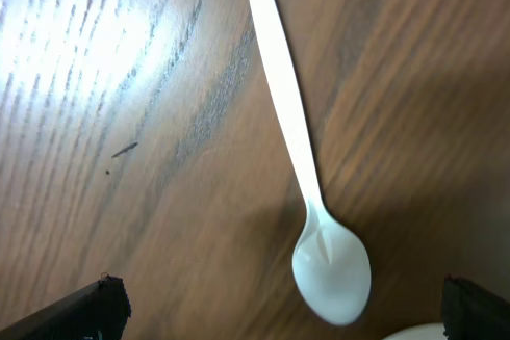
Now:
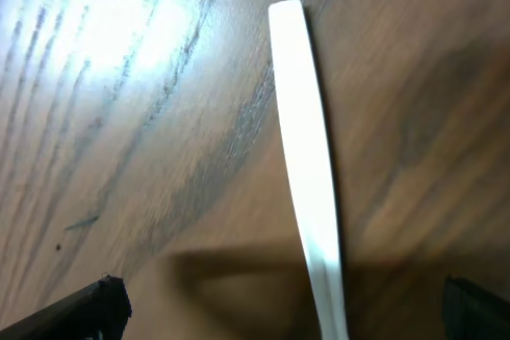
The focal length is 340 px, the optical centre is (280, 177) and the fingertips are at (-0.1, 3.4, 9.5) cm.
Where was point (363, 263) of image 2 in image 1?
[326, 149]
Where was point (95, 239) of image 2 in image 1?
[135, 161]
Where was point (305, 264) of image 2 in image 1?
[288, 155]
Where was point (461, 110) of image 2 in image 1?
[373, 36]
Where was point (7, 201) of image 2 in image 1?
[67, 140]
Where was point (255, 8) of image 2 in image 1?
out of view
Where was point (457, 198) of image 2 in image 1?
[380, 96]
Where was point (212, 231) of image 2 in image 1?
[221, 141]
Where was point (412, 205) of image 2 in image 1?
[352, 104]
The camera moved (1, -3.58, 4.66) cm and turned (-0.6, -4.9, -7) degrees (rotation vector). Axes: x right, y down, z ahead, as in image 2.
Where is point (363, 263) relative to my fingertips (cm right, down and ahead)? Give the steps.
Same point in image 1: (326, 149)
Lens distortion: small
Corrected for the turn = (326, 149) rotated by (0.6, 4.9, 7) degrees = (359, 153)
Shift in y = 153 − 263 = -110 px
Pixels from centre = 153 − 177 = -24 px
Depth = (focal length × move down − pixels from centre × move ahead) / shift = (340 × (-3.58) − (-24) × 4.66) / (-110) = (-1217.2 − (-111.84)) / (-110) = -1105.36 / (-110) = 10.0 cm
Right of the camera = (x − centre x) × depth / focal length = (363 − 280) × 10.0 / 340 = 2.4 cm
Down from the camera = (y − centre y) × depth / focal length = (263 − 177) × 10.0 / 340 = 2.5 cm
From the fingertips = (right, down, depth) − fingertips = (2.4, 2.5, 10.0) − (-0.1, 3.4, 9.5) = (2.5, -0.9, 0.5) cm
Would closing now pinch that exact spot? maybe
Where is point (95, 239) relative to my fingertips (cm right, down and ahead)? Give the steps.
Same point in image 1: (135, 161)
Lens distortion: small
Corrected for the turn = (135, 161) rotated by (0.6, 4.9, 7) degrees = (171, 143)
Shift in y = 143 − 239 = -96 px
Pixels from centre = 143 − 177 = -34 px
Depth = (focal length × move down − pixels from centre × move ahead) / shift = (340 × (-3.58) − (-34) × 4.66) / (-96) = (-1217.2 − (-158.44)) / (-96) = -1058.76 / (-96) = 11.0 cm
Right of the camera = (x − centre x) × depth / focal length = (95 − 280) × 11.0 / 340 = -6.0 cm
Down from the camera = (y − centre y) × depth / focal length = (239 − 177) × 11.0 / 340 = 2.0 cm
From the fingertips = (right, down, depth) − fingertips = (-6.0, 2.0, 11.0) − (-0.1, 3.4, 9.5) = (-5.9, -1.4, 1.5) cm
Would closing now pinch that exact spot? no
